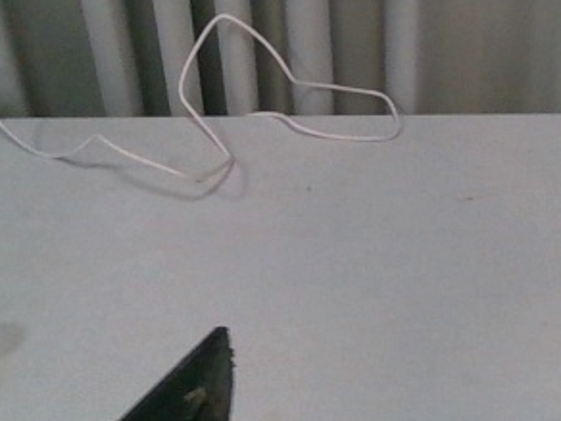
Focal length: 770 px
What's the 3D distance the surface at (429, 304) to the surface at (129, 371), in inches? Return JSON.
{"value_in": 6.1}

What's the distance between the surface at (239, 99) and the surface at (548, 185), in inches? Return JSON.
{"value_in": 9.9}

Depth of the surface at (465, 281) from the viewer, in inches? Return JSON.
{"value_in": 16.5}

Depth to the surface at (154, 235), please. Use inches. Return JSON.
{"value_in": 18.8}

Range to the surface at (548, 185), in inches? Return JSON.
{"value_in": 19.4}

Which has the larger distance to the camera, the surface at (239, 99) or the surface at (429, 304)? Return JSON.
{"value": "surface at (239, 99)"}

Which lies at a shorter distance from the camera: the surface at (129, 371) or the surface at (515, 12)? Return JSON.
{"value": "surface at (129, 371)"}

If you stretched a string from the surface at (154, 235) straight to the surface at (515, 12), how long would it be, in inches? Return JSON.
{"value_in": 13.0}

